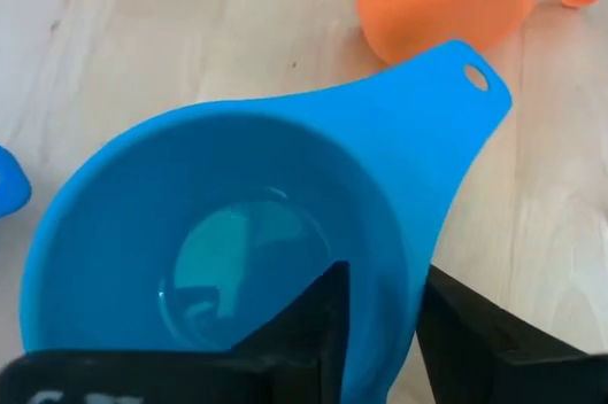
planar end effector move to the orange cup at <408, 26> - 1.4 centimeters to the right and 7.3 centimeters up
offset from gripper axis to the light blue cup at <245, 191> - 4.5 centimeters to the left and 1.7 centimeters up
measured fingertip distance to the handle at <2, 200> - 12.1 centimeters
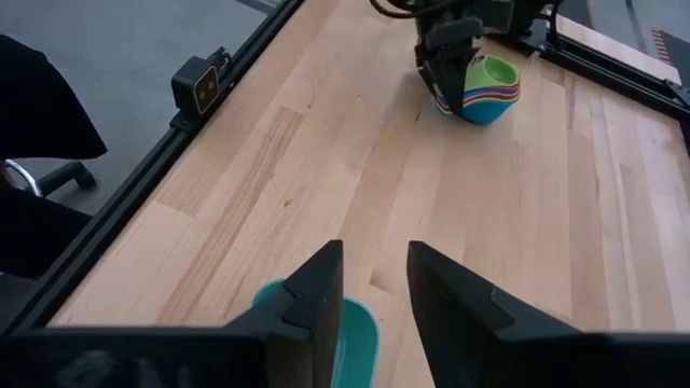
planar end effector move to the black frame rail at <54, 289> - 25.6 centimeters to the left and 12.6 centimeters down
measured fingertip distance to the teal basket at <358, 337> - 21.1 centimeters
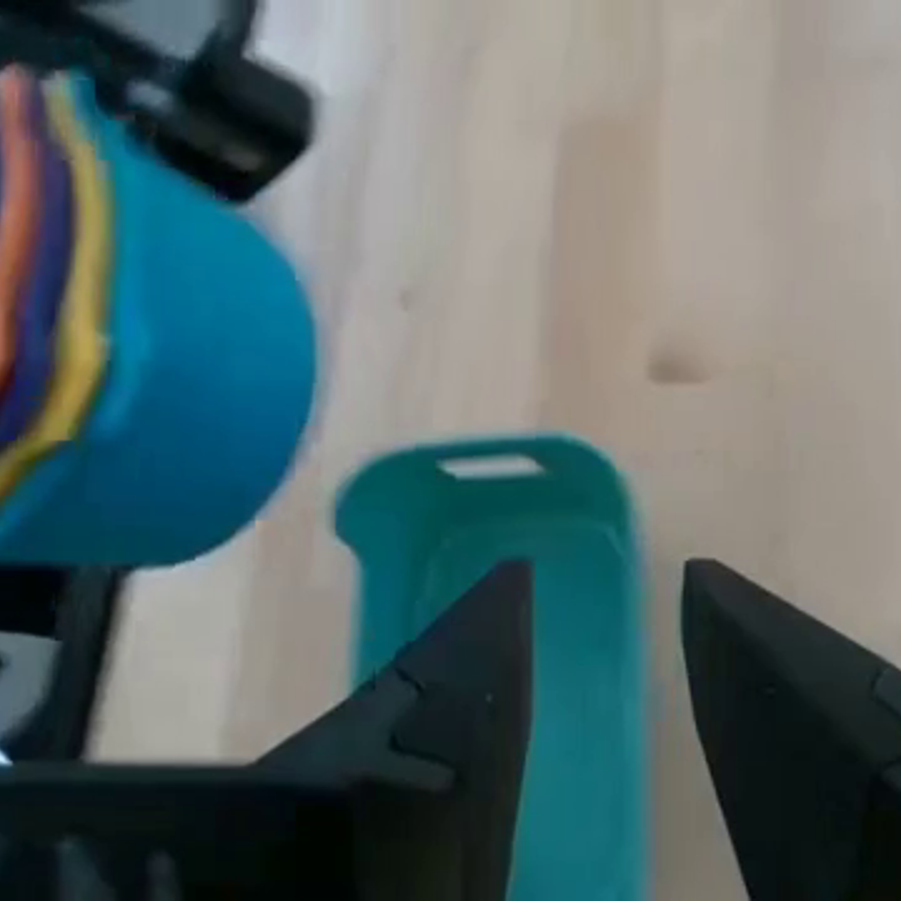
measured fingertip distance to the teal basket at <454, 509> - 19.7 centimeters
